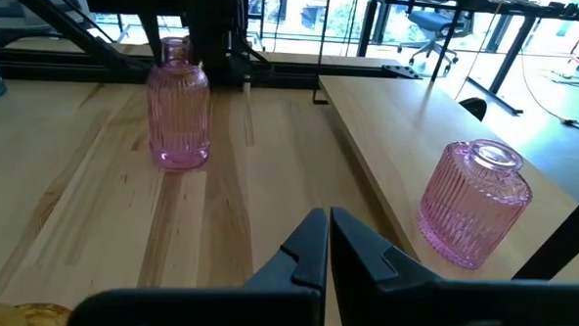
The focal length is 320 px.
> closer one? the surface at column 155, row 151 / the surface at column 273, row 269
the surface at column 273, row 269
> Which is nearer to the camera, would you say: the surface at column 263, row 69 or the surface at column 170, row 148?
the surface at column 170, row 148
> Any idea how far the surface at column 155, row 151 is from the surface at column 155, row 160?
1.2 centimetres
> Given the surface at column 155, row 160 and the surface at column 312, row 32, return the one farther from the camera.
the surface at column 312, row 32
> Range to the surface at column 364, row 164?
32.5 centimetres
